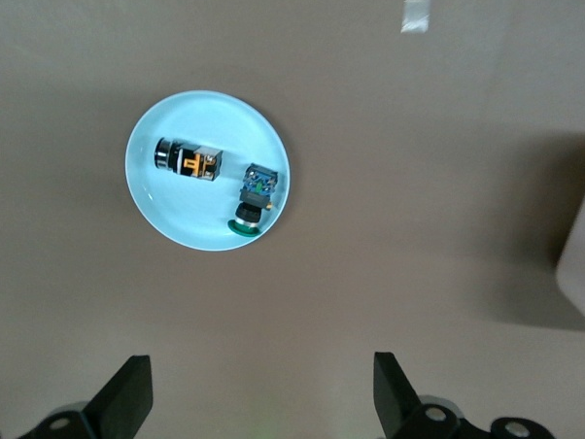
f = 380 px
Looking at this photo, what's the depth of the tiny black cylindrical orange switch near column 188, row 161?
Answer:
39.6 centimetres
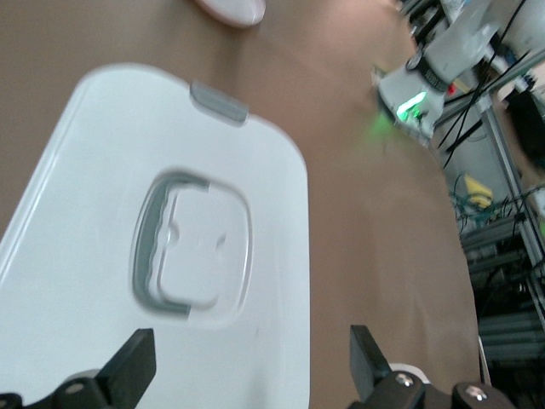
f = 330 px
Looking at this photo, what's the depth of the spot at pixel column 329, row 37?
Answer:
89.1 centimetres
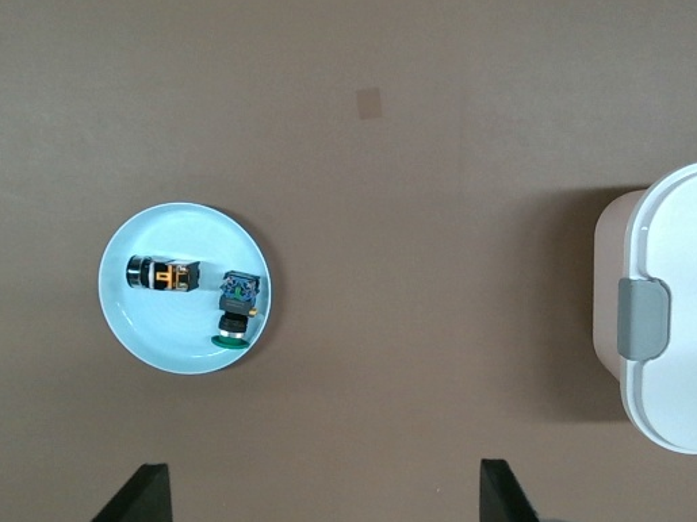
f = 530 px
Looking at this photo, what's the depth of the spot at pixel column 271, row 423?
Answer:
58.7 centimetres
